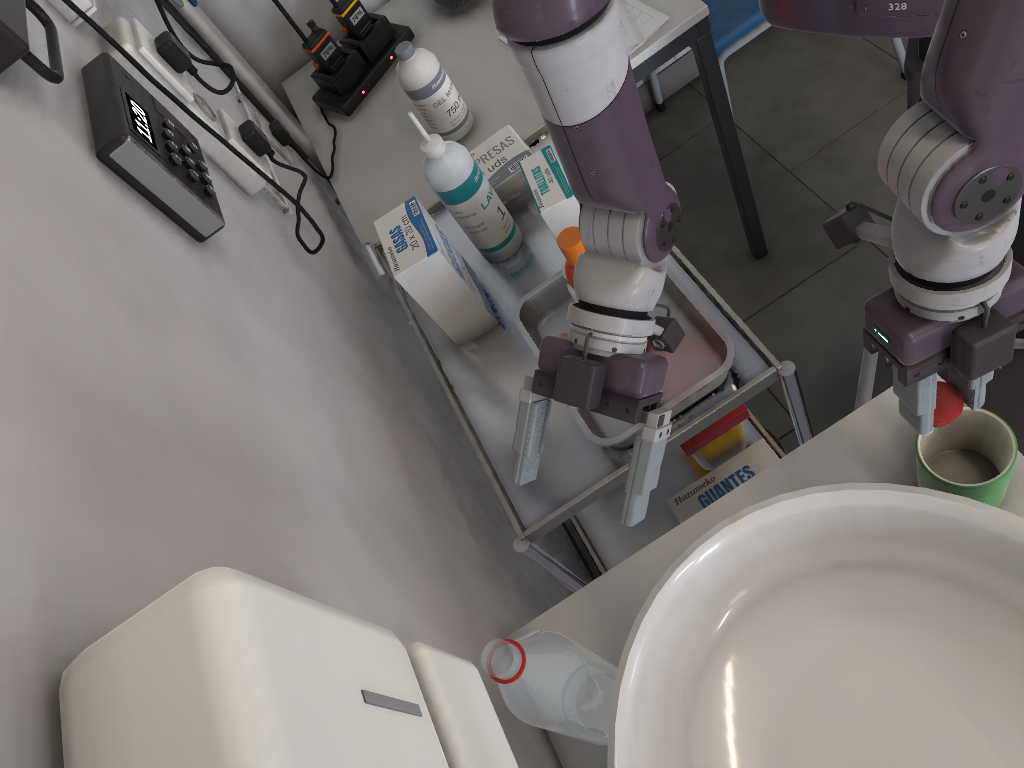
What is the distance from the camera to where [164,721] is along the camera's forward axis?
293 mm

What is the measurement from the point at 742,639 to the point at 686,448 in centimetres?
56.6

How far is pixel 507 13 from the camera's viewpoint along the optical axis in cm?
45.9

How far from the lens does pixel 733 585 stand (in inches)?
30.19

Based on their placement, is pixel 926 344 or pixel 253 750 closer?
pixel 253 750

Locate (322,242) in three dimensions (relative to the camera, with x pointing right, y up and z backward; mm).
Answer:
(-258, 192, -1086)

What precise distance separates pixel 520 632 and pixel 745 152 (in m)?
1.70

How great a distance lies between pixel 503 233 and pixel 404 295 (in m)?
0.21

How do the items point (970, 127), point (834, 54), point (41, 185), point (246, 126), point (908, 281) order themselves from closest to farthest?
point (970, 127) < point (908, 281) < point (41, 185) < point (246, 126) < point (834, 54)

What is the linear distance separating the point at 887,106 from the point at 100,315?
2.08 meters

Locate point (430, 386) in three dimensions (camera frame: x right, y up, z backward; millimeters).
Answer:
(-146, -4, -1431)

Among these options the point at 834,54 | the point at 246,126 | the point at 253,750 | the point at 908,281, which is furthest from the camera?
the point at 834,54

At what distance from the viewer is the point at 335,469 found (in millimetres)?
773

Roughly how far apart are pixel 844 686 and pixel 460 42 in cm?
142.4

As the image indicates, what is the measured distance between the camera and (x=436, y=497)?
1027 mm

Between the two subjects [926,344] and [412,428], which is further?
[412,428]

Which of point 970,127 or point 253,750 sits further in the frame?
point 970,127

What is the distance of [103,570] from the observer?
0.40 meters

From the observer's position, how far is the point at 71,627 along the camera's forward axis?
363 millimetres

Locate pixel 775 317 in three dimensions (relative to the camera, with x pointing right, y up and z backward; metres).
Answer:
(0.634, 0.160, -1.923)

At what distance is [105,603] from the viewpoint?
0.39 m

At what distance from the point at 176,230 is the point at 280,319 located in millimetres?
158

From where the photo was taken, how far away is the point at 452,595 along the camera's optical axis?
85.1 centimetres
